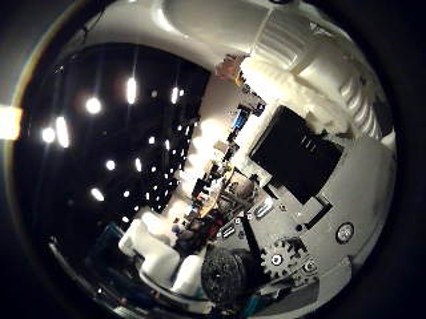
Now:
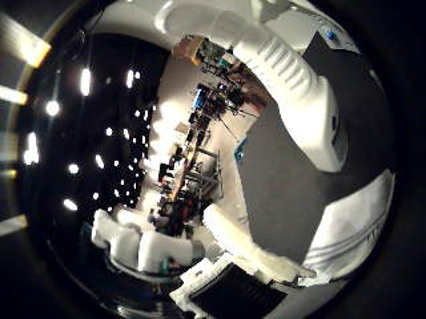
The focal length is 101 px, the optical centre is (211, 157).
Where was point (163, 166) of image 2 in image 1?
[200, 182]
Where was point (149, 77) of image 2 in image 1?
[192, 96]
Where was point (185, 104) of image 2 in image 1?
[225, 123]
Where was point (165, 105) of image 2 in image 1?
[206, 123]
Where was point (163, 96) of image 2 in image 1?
[204, 114]
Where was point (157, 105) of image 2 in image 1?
[199, 122]
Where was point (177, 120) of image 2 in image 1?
[216, 138]
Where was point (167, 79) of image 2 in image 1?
[209, 99]
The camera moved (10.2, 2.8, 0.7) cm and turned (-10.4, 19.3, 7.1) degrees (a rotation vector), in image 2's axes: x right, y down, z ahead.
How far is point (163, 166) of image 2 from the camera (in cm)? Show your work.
Match in image 1: (200, 182)
Lens distortion: small
Corrected for the turn = (200, 182) rotated by (10.4, -19.3, -7.1) degrees = (166, 168)
Shift in x = 166 - 163 = 3 px, too small to triangulate
Depth by eye ~ 200.2 cm
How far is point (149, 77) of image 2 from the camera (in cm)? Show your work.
Match in image 1: (192, 96)
Lens distortion: too large to triangulate
Depth by eye ~ 362.8 cm
